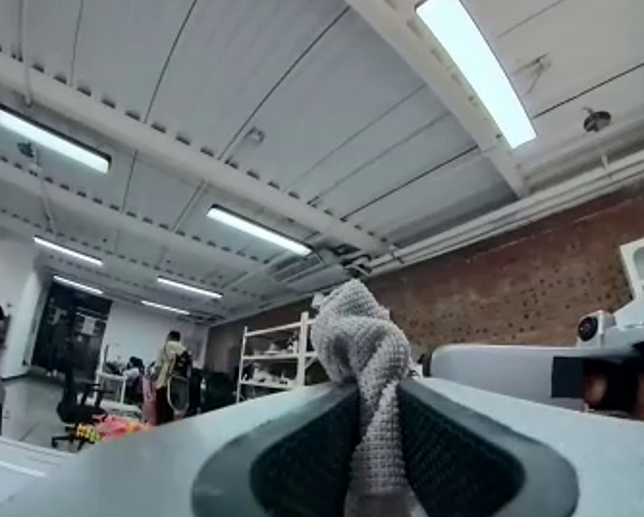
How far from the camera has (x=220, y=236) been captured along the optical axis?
4.251 metres

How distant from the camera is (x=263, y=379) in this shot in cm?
477.3

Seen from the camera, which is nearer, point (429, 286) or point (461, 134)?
point (461, 134)

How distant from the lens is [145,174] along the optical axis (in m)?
3.009

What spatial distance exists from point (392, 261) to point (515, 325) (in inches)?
65.42

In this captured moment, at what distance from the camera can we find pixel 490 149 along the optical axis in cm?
195.6

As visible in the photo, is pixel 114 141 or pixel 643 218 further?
pixel 114 141

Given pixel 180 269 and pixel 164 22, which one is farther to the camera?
pixel 180 269

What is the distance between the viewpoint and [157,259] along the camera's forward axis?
17.472ft

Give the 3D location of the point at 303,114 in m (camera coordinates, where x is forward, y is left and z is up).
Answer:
(2.131, 0.168, 1.114)

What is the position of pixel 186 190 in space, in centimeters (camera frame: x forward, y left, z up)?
(323.6, 158.0, 76.3)

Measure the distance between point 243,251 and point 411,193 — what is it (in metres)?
2.878

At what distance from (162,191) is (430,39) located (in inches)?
126.28

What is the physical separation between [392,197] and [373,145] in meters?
0.795

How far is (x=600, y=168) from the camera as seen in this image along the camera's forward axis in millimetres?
1709

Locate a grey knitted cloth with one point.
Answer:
(361, 336)

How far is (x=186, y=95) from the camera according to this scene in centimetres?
202.7

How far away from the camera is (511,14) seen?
114.6cm
